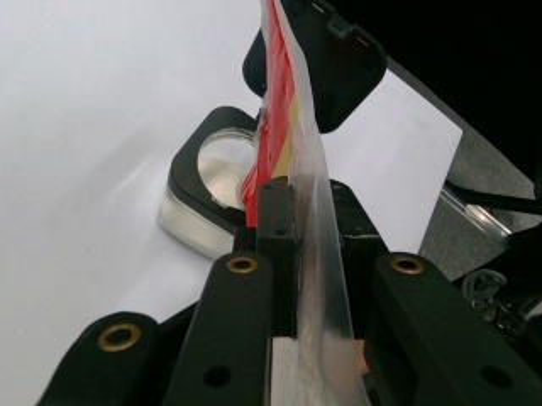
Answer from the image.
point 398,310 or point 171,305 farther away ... Point 171,305
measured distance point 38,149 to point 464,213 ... 140.2 cm
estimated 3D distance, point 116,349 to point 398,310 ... 4.8 cm
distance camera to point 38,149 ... 26.4 cm
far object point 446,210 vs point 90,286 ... Point 446,210
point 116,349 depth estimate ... 5.7 cm
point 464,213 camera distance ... 135.3 cm
